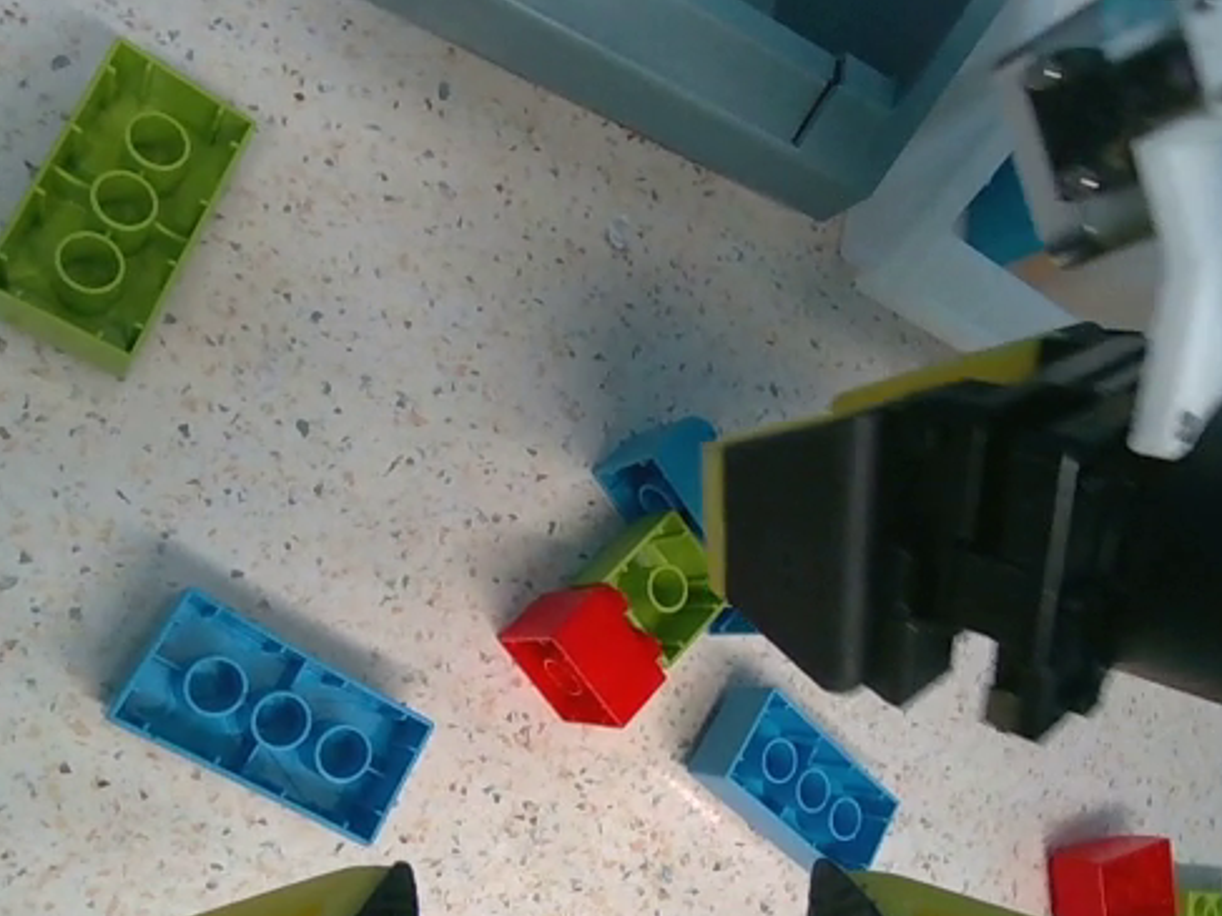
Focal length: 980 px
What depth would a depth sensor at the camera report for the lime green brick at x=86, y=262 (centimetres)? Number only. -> 20.3
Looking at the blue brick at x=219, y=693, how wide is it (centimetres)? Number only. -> 3.0
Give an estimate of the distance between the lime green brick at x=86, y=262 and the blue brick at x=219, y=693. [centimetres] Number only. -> 9.5
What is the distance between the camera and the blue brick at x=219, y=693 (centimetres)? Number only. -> 21.0
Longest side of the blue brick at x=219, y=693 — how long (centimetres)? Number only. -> 6.2
